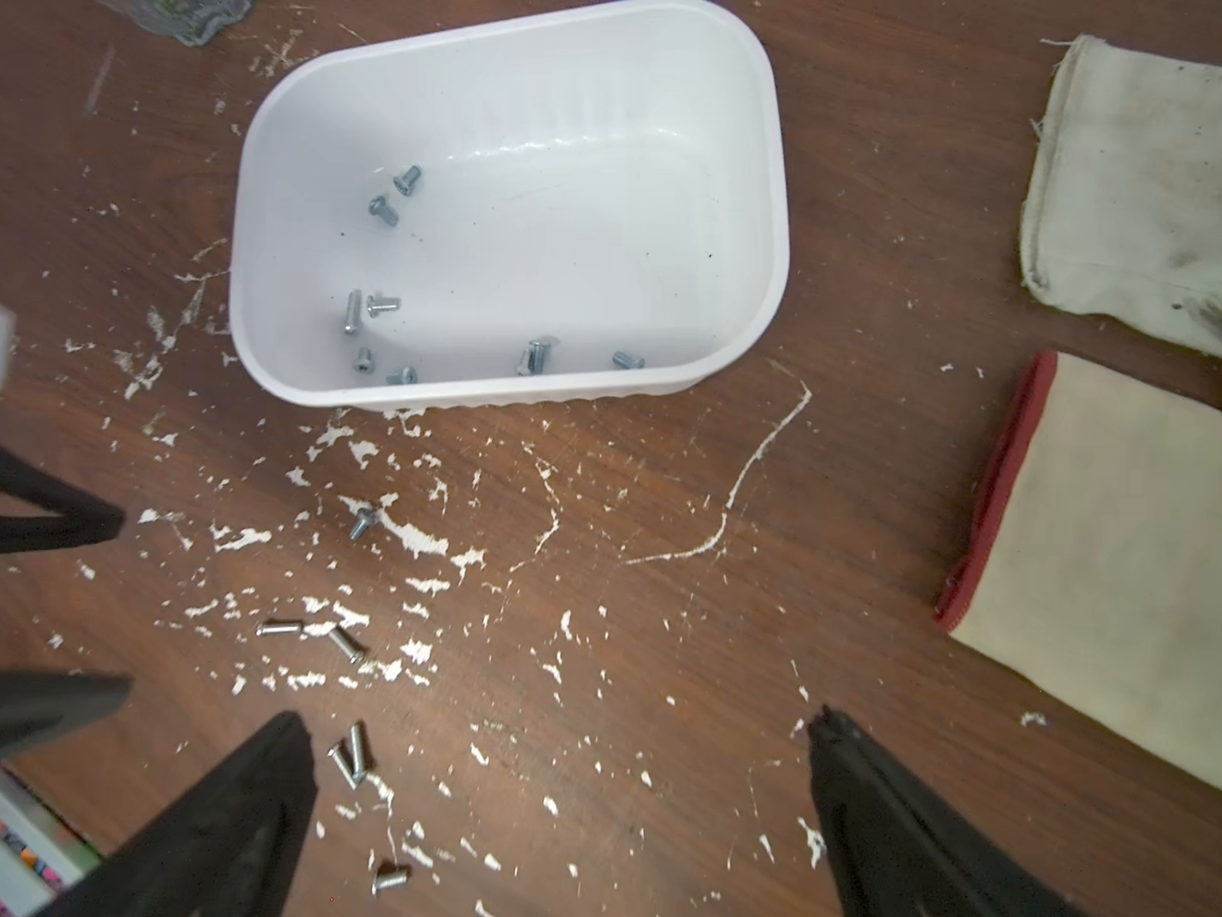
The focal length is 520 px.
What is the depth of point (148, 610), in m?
0.296
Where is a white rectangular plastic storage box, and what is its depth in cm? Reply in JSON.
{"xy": [594, 210], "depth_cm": 28.3}
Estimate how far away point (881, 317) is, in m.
0.255
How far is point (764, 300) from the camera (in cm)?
20.3
